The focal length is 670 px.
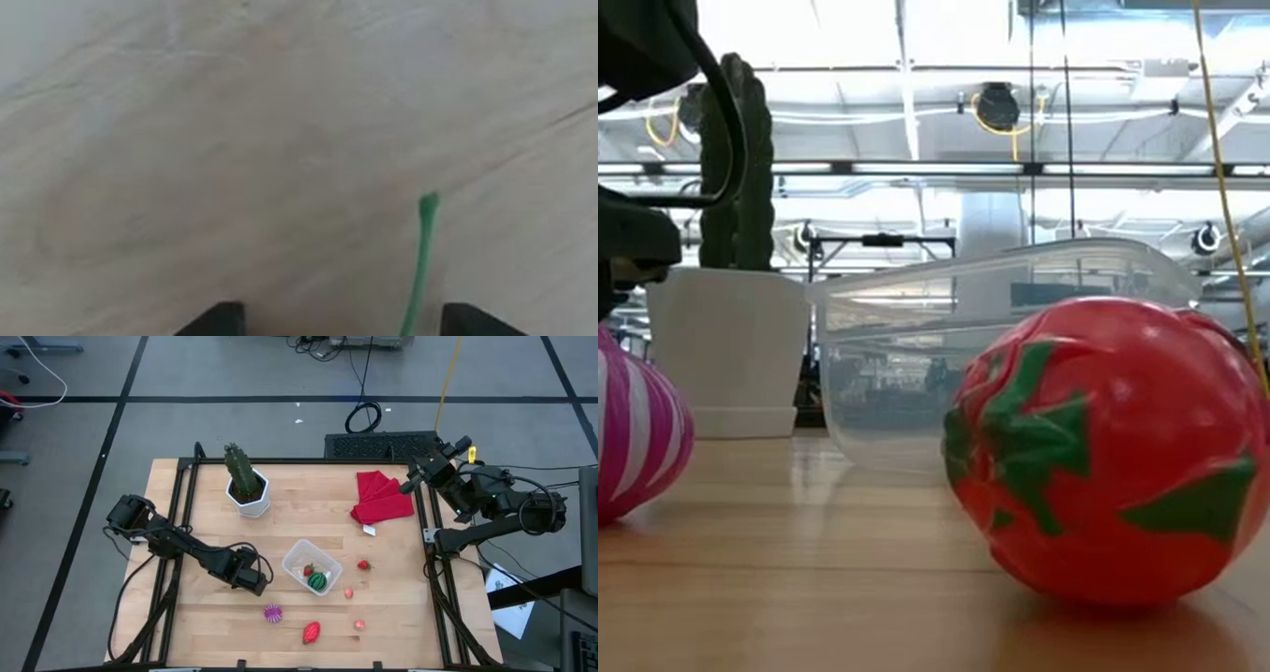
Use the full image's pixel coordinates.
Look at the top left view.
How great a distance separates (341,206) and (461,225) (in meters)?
0.020

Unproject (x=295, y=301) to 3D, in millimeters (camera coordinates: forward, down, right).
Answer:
(109, 22, -1)

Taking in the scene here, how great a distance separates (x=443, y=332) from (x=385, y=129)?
0.033 metres

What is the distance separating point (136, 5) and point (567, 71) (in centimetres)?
6.6

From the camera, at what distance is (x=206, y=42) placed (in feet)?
0.331

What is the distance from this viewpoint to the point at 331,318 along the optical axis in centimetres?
11.0

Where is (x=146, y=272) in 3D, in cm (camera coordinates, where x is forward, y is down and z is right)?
(10.6, 1.7, -2.4)

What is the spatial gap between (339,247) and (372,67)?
0.094ft

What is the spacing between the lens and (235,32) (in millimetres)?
101

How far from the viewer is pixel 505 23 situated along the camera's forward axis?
0.341 ft

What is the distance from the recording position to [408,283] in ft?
0.359

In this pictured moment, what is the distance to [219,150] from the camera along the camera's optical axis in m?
0.104

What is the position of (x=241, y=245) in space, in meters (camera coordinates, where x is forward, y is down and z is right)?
(0.106, 0.012, -0.009)

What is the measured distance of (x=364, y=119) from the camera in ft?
0.343

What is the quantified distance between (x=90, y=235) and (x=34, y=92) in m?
0.023

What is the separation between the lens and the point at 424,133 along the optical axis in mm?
106

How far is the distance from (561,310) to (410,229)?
0.030 meters

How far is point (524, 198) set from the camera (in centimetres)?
10.9
